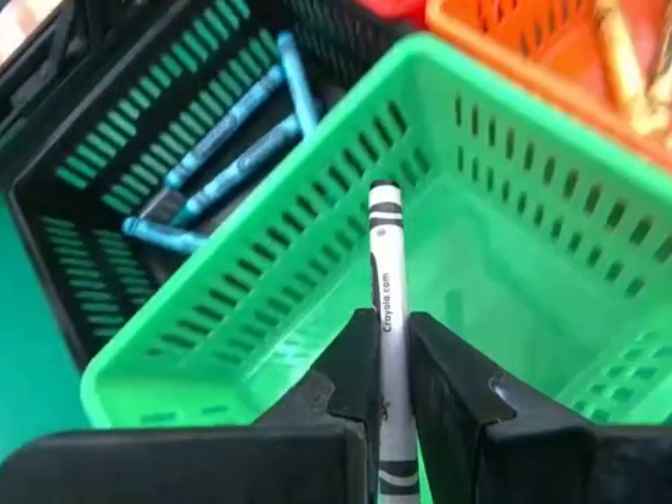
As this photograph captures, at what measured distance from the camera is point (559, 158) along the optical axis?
11.5cm

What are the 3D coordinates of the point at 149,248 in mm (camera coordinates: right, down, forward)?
(-90, -2, 221)

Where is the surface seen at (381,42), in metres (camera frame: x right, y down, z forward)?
(0.016, -0.073, 0.158)

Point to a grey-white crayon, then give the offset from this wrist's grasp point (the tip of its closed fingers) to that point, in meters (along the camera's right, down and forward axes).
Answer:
[385,280], offset (-0.003, -0.014, -0.004)

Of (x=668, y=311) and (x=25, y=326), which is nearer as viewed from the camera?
(x=668, y=311)

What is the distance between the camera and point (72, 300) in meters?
0.165

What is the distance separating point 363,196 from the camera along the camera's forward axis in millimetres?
165

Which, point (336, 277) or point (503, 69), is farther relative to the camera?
point (336, 277)

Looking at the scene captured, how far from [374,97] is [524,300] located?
8.4 cm

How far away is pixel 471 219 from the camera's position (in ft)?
0.553

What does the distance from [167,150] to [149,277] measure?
0.202ft

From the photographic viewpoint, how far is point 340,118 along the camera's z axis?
137 mm

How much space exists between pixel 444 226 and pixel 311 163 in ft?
0.198

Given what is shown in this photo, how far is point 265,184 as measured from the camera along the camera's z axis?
0.141m

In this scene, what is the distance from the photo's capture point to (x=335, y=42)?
18.9 cm

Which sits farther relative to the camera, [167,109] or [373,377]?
[167,109]

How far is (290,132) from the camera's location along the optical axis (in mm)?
204

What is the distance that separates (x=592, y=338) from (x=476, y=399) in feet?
0.327
